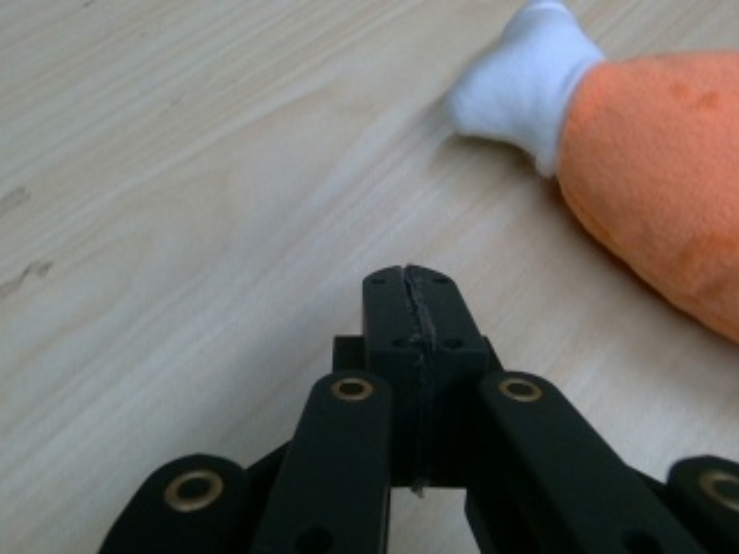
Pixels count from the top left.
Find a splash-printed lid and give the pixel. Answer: I can't tell, because I don't see any splash-printed lid.
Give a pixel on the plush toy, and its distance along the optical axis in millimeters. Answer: (726,197), 113 millimeters
